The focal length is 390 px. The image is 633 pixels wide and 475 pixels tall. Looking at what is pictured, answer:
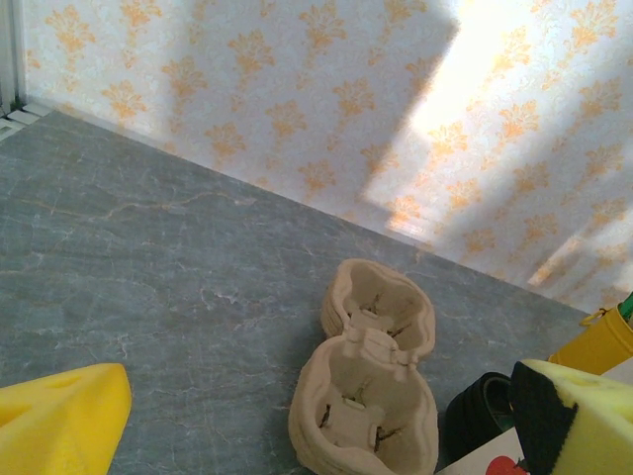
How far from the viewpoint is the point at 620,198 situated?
1.880 ft

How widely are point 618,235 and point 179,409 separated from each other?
26.83 inches

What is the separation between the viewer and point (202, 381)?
317 mm

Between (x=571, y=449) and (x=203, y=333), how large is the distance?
318 millimetres

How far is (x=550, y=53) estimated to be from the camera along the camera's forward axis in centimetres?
46.4

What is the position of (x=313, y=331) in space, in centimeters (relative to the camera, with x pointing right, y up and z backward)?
(0.1, -9.6, -40.3)

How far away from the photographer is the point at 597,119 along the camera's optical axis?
50.7 centimetres

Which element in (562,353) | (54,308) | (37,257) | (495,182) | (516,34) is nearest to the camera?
(54,308)

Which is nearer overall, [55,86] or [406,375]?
[406,375]

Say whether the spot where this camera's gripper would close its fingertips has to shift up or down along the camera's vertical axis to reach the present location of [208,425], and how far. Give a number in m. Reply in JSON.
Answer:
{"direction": "down", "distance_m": 0.107}

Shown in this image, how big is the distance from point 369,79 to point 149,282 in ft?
1.171

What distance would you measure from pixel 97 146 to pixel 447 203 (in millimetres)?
495

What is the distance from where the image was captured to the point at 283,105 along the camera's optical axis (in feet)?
1.705

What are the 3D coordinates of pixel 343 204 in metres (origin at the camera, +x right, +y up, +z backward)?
(0.049, 0.052, -0.601)

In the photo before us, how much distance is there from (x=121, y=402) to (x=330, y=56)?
0.475m

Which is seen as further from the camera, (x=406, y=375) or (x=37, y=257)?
(x=37, y=257)

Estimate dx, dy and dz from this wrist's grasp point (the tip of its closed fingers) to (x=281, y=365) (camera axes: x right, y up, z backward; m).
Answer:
(-0.029, -0.082, -0.263)

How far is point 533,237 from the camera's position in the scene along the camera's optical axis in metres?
0.623

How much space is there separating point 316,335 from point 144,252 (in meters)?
0.194

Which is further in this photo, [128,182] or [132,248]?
[128,182]

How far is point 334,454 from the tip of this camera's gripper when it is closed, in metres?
0.181

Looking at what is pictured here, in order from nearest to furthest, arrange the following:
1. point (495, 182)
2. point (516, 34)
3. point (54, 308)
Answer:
1. point (54, 308)
2. point (516, 34)
3. point (495, 182)

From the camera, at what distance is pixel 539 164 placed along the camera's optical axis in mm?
548

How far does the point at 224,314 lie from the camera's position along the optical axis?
37.5cm

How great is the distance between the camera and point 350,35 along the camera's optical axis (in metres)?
0.465

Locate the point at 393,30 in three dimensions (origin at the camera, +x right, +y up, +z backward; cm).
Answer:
(9.7, 24.7, -45.9)

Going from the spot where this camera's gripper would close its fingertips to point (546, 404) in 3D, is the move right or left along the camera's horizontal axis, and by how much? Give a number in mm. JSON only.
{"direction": "right", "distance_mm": 47}
